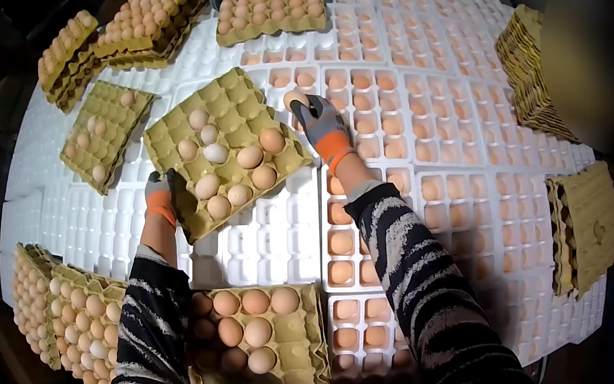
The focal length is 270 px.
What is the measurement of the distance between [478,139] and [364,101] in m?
0.282

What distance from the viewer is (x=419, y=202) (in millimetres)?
479

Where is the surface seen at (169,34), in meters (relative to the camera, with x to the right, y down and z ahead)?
(-0.374, -0.431, 0.554)

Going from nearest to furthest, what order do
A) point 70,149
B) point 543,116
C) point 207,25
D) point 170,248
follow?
point 170,248, point 543,116, point 70,149, point 207,25

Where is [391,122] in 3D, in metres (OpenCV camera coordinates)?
(0.185, -0.150, 0.541)

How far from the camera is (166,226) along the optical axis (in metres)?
0.388

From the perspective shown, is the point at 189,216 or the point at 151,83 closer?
the point at 189,216

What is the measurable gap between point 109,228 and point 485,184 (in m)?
0.883

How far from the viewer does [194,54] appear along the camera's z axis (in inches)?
24.10

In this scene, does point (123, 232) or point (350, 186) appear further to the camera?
point (123, 232)

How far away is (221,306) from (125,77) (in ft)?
2.411

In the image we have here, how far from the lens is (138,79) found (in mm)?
619

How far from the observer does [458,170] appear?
48.5 cm

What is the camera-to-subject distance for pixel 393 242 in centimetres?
33.3

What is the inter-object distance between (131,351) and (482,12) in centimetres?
123.5

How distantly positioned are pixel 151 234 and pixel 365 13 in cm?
75.6

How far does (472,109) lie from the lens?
516mm

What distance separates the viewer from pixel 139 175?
540 mm

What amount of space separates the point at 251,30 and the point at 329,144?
415 mm

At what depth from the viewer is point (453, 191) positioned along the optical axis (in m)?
0.500

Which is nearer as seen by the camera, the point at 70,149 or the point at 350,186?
the point at 350,186

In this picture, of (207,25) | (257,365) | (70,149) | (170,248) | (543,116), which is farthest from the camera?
(207,25)

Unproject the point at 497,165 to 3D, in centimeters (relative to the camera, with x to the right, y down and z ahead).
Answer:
(44.2, -6.1, 49.5)
